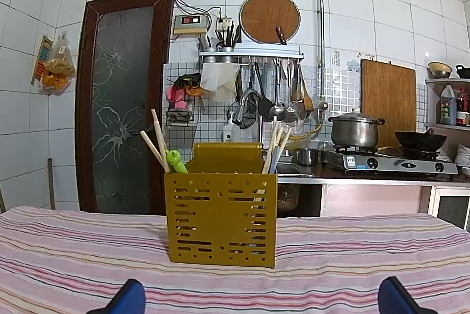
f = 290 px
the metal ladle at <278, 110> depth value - 1504 millimeters
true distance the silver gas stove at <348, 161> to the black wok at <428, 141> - 538 millimeters
